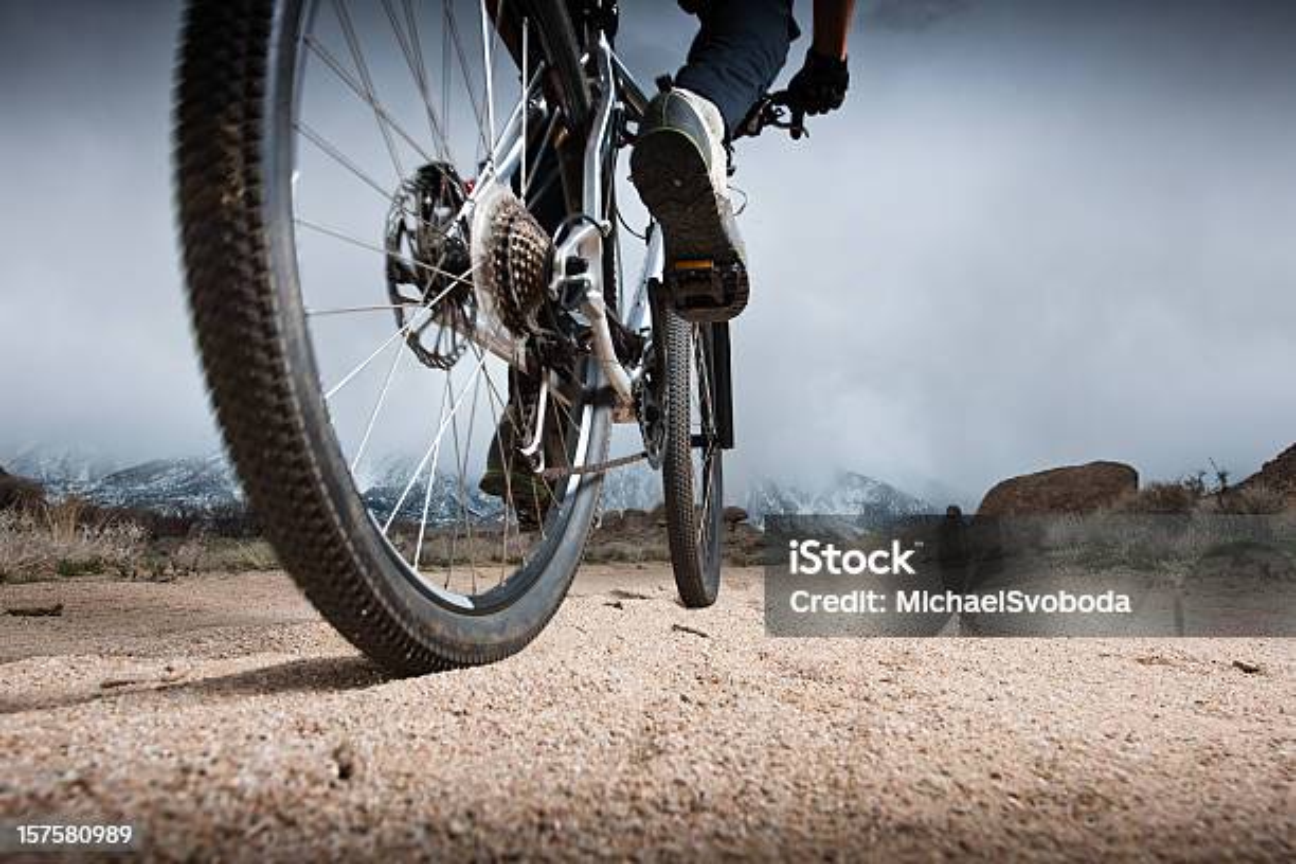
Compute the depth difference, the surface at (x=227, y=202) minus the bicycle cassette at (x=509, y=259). -10.3 inches
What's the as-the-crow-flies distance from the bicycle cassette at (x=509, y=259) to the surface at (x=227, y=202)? 11.2 inches
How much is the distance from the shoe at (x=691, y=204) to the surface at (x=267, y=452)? 19.4 inches
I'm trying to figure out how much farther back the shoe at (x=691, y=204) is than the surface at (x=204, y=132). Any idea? 14.4 inches
